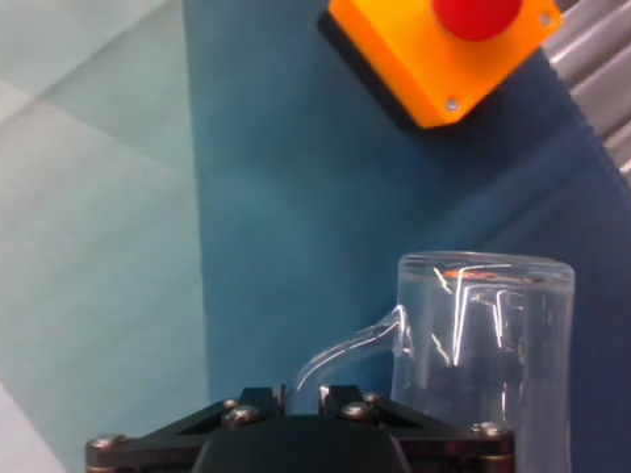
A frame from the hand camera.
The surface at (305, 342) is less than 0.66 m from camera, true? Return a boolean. true
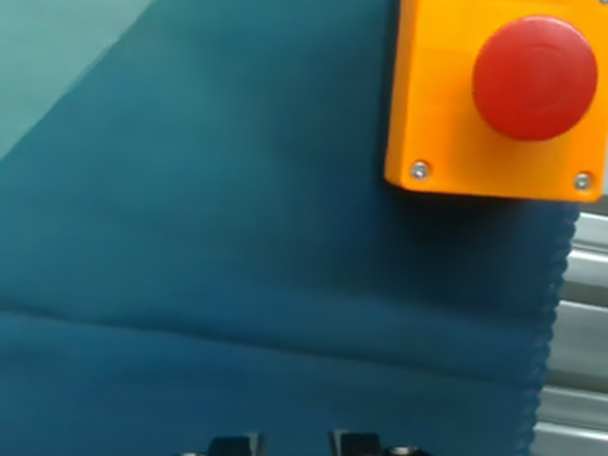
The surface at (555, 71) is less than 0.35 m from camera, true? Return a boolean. true
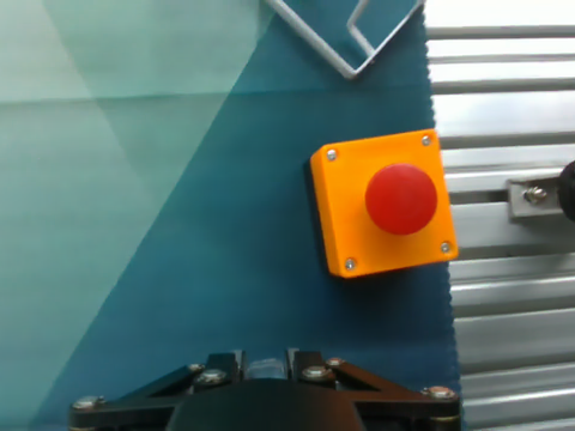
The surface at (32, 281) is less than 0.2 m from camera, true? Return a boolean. false
